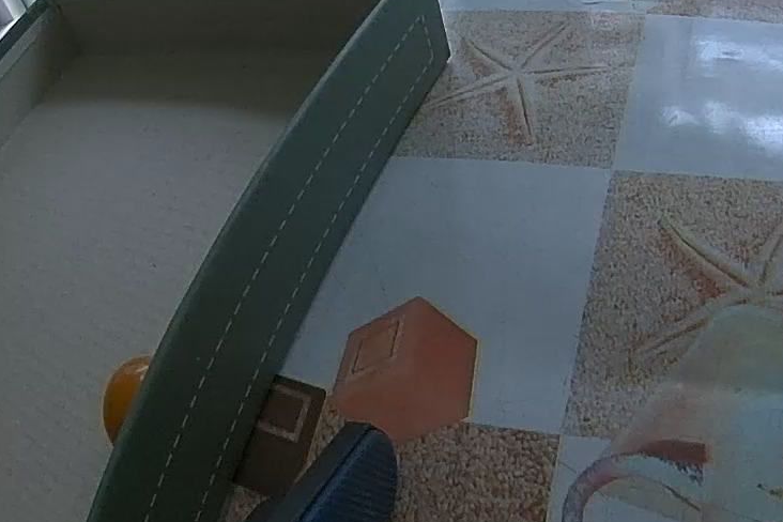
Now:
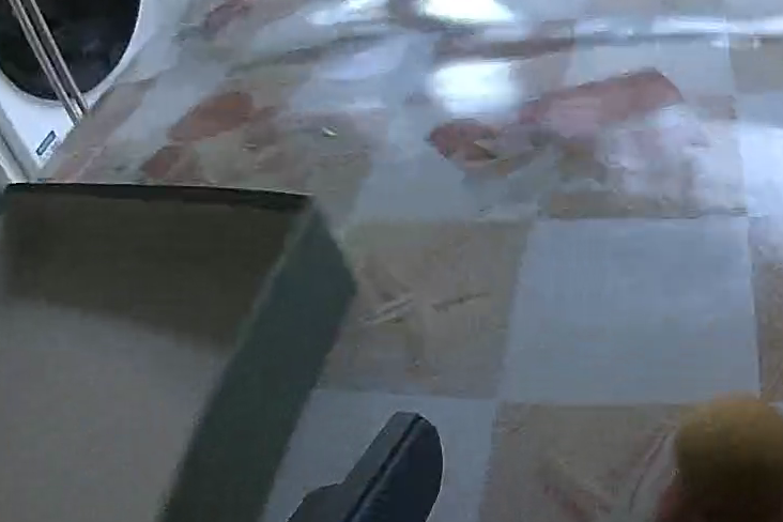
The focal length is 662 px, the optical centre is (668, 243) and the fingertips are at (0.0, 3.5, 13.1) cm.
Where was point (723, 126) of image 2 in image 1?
out of view
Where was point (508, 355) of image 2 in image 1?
[622, 128]
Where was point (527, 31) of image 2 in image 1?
out of view
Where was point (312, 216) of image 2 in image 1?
out of view
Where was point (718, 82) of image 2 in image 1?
out of view
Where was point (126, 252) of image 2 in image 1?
[184, 38]
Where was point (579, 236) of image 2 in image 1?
[695, 31]
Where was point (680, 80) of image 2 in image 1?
out of view
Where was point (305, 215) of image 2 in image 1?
out of view
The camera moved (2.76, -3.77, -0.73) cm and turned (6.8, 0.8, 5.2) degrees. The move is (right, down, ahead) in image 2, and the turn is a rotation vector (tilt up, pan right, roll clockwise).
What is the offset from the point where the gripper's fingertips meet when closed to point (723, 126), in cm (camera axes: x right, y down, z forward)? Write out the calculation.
Match in image 1: out of view, so can't triangulate
Depth ≈ 23.1 cm
Right of the camera = (x − centre x) × depth ÷ focal length = (723 − 668) × 23.1 ÷ 662 = 1.9 cm
Down from the camera = (y − centre y) × depth ÷ focal length = (126 − 243) × 23.1 ÷ 662 = -4.1 cm
From the fingertips = (right, down, depth) − fingertips = (1.9, -4.1, 23.1) − (0.0, 3.5, 13.1) = (1.9, -7.6, 10.0) cm
Between the fingers? no
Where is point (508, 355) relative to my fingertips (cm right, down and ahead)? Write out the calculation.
Match in image 1: (622, 128)
Lens distortion: small
Corrected for the turn = (622, 128) rotated by (-6.8, -0.8, -5.2) degrees = (607, 212)
Parallax in y = 212 − 355 = -143 px
Pixels from centre = 212 − 243 = -31 px
Depth = (focal length × move down − pixels from centre × move ahead) ÷ parallax = (662 × (-3.77) − (-31) × (-0.73)) ÷ (-143) = (-2495.74 − 22.63) ÷ (-143) = -2518.37 ÷ (-143) = 17.6 cm
Right of the camera ≈ -4.4 cm
Down from the camera ≈ 3.1 cm
From the fingertips = (right, down, depth) − fingertips = (-4.4, 3.1, 17.6) − (0.0, 3.5, 13.1) = (-4.4, -0.4, 4.5) cm
Between the fingers? no
